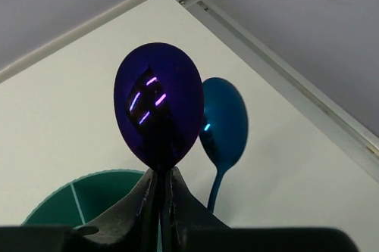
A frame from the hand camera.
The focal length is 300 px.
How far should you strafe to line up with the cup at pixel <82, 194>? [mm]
59 mm to the left, approximately.
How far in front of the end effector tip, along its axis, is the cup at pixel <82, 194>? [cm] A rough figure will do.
That'd be 2 cm.
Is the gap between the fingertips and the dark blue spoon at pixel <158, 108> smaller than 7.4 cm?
yes
